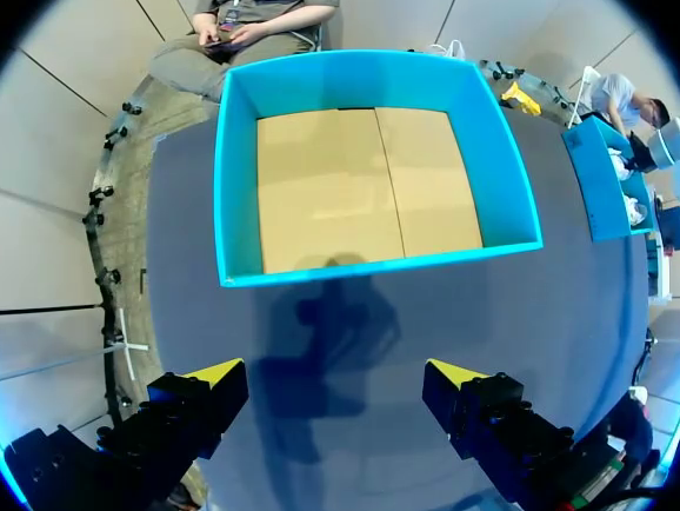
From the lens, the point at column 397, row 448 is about 13 in away.
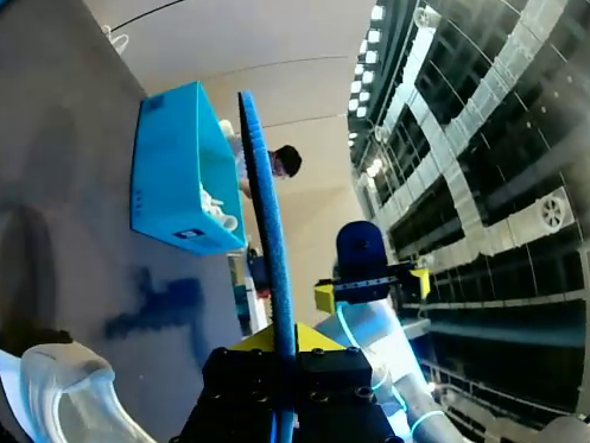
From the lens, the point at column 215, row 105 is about 78 in away.
